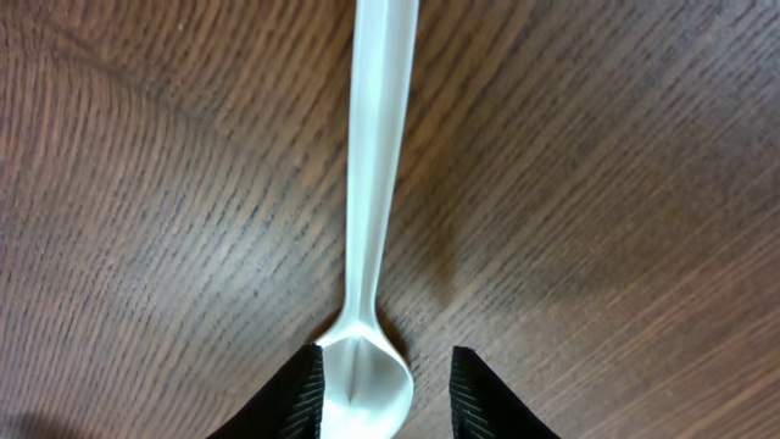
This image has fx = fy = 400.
Q1. How much further along its pointing direction must the tool tip go to reach the level of the white spoon @ column 372, row 183?
A1. 0.5 inches

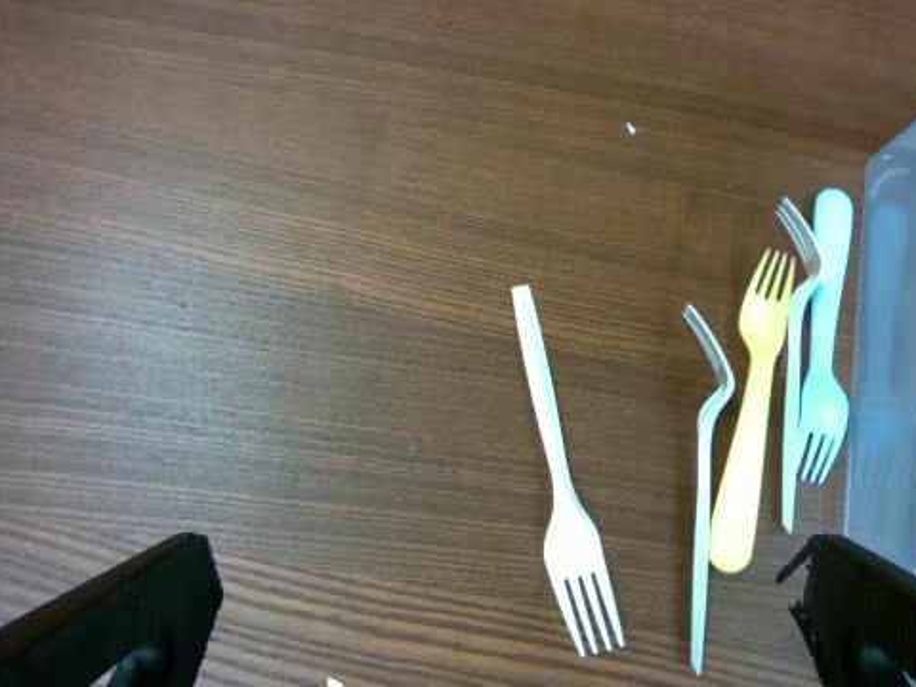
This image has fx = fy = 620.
Q2. How much further along its pointing direction must the tool tip go to reach the level of the teal fork @ column 823, row 363?
A2. 8.1 inches

